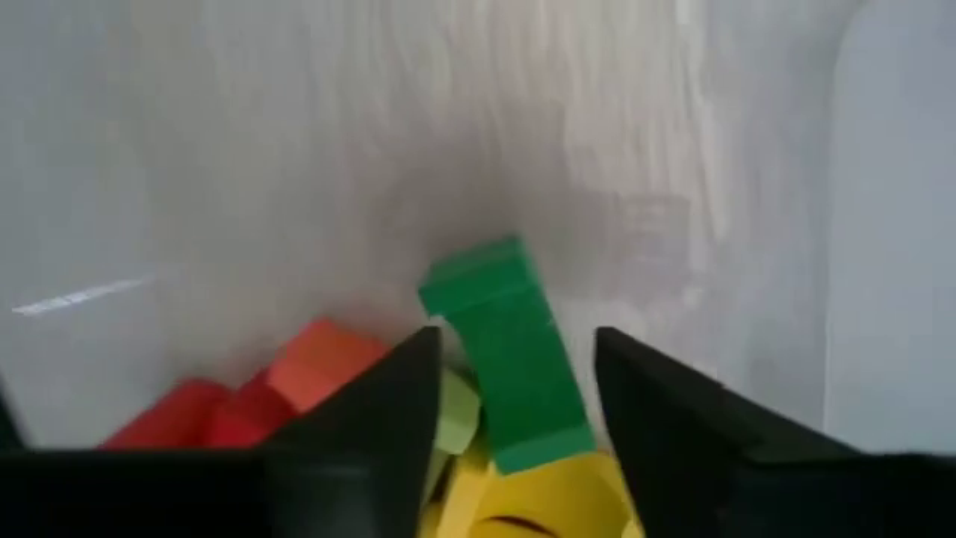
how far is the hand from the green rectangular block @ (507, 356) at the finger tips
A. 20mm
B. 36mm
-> A
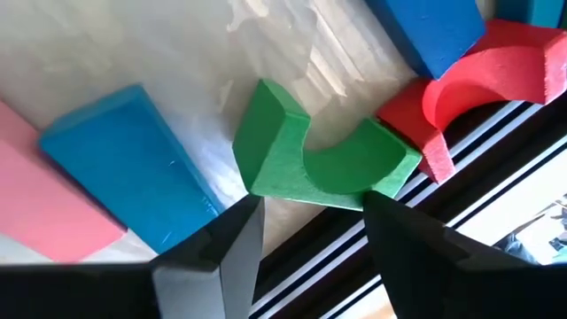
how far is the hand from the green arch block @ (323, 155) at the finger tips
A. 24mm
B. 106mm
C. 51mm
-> A
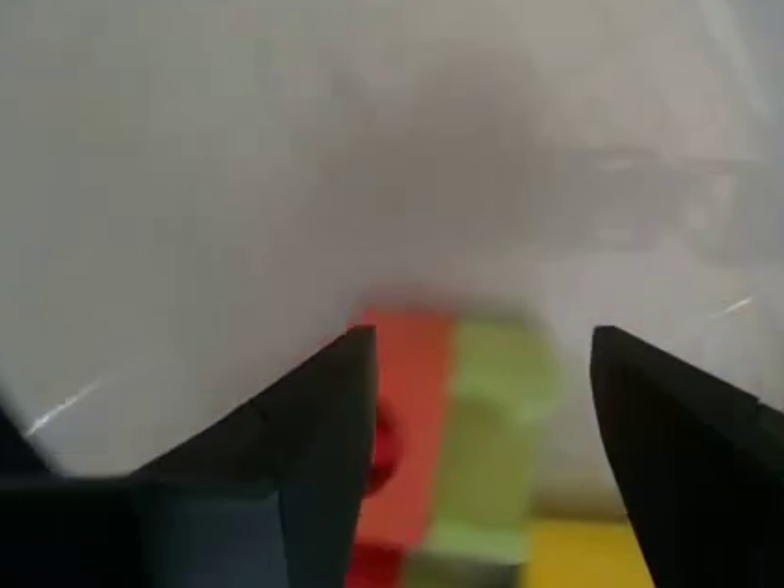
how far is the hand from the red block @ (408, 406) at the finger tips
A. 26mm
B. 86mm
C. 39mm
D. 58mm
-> D
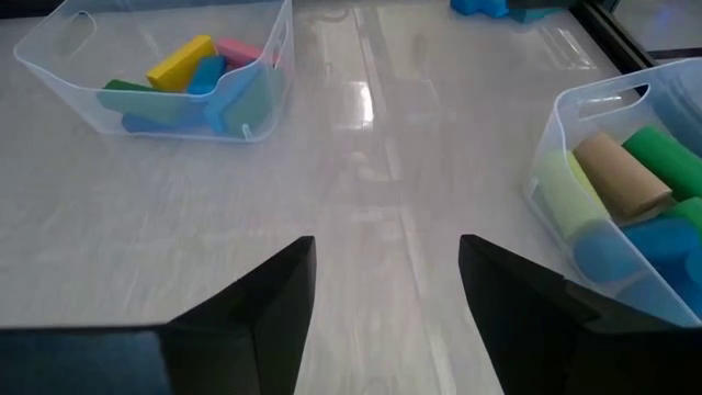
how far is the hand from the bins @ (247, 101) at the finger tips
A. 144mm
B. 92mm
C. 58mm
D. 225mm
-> D
